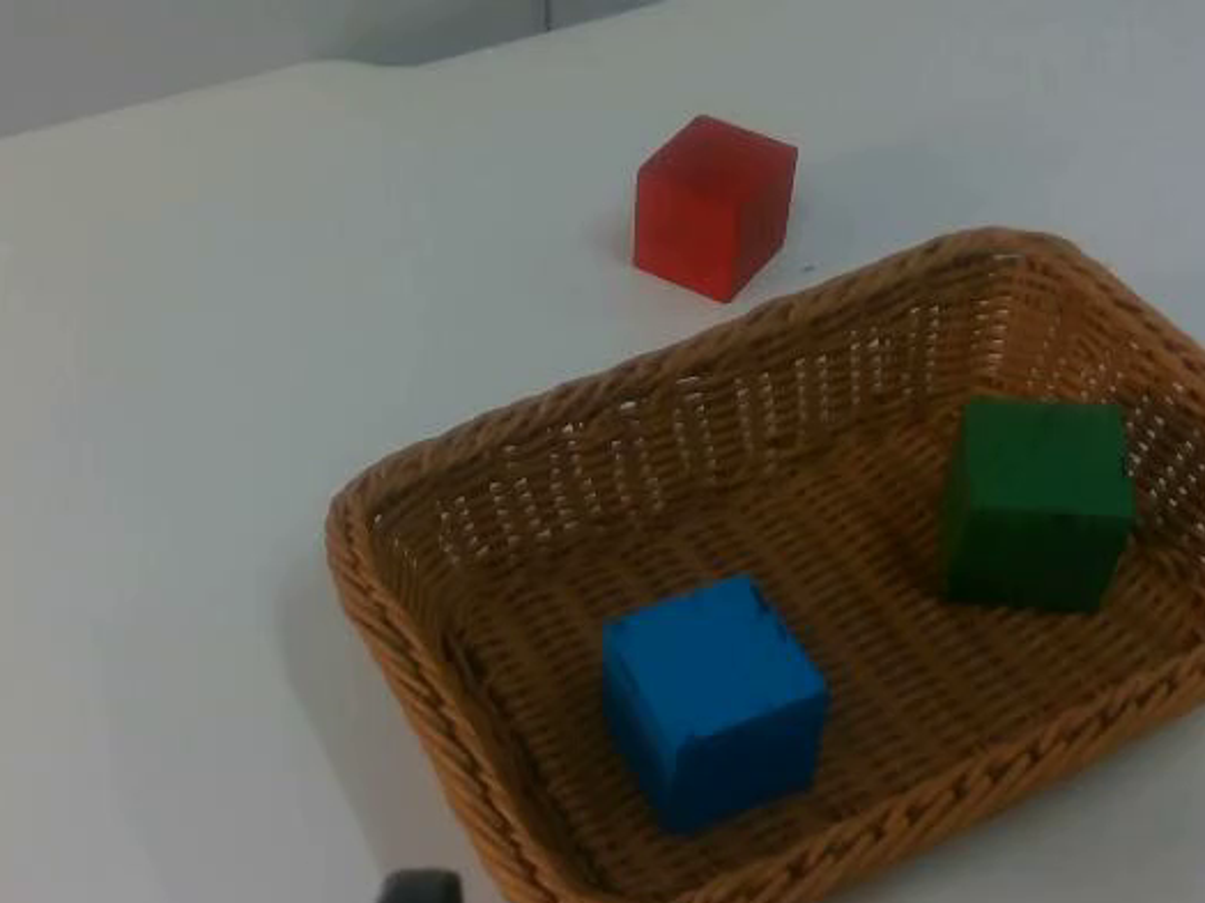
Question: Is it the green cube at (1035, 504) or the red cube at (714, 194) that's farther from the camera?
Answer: The red cube is further.

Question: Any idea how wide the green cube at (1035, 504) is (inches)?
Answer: Close to 2.3 inches.

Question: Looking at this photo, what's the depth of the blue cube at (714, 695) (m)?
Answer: Roughly 0.399 meters from the viewpoint.

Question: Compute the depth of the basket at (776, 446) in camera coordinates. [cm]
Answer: It's roughly 51.5 centimeters from the lens.

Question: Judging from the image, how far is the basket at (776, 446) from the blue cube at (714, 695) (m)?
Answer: Straight line: 0.148 meters.

